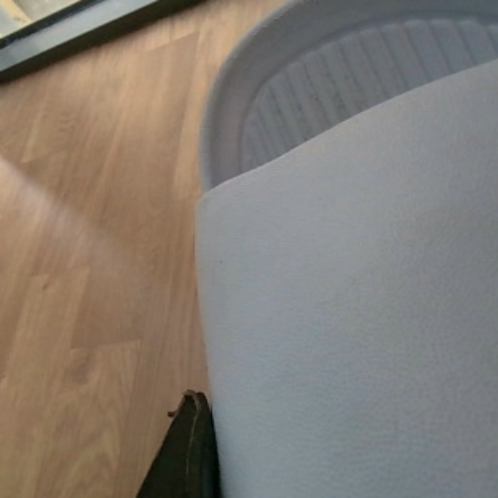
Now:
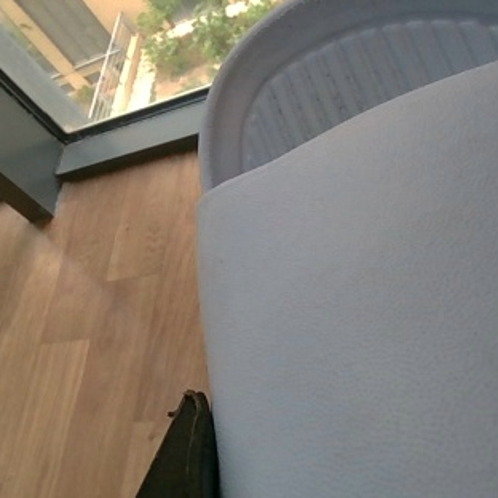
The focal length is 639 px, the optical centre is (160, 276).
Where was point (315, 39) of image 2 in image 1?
moved
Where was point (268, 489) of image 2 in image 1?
on the gripper
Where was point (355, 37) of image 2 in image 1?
moved
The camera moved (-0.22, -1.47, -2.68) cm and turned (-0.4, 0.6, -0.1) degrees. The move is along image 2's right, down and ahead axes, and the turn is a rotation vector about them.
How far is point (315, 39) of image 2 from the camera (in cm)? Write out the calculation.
In image 1: it moved, so can't triangulate
Depth ≈ 12.5 cm
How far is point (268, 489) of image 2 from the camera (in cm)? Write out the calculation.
In image 1: it moves with the camera, so can't triangulate
Depth ≈ 7.0 cm
